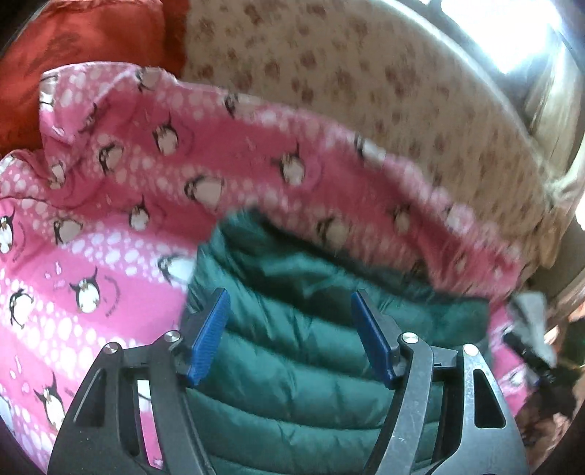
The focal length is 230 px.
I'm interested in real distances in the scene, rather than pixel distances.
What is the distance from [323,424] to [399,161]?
28.7cm

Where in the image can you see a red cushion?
(73, 44)

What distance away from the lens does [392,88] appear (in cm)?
23.6

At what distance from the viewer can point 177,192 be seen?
0.240m

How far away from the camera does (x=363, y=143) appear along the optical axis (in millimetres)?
243

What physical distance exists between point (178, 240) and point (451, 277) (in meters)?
0.432

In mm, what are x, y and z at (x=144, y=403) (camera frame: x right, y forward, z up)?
(-108, 109, -122)

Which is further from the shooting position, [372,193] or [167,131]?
[372,193]

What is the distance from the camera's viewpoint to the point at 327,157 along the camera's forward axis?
0.824 feet

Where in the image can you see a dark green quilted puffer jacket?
(300, 351)

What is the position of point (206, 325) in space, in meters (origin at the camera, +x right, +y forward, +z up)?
(-0.034, 0.083, -0.035)

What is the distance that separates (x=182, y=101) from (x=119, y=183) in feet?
0.432

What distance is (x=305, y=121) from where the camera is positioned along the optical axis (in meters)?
0.242

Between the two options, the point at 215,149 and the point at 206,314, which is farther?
the point at 215,149

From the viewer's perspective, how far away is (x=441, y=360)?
0.062 metres

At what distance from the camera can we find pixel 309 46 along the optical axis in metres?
0.216

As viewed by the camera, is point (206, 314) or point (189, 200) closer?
point (206, 314)

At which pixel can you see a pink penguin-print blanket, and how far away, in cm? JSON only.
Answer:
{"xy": [110, 227], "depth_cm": 20.9}

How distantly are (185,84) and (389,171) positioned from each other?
257mm

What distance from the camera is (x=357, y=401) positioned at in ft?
0.456
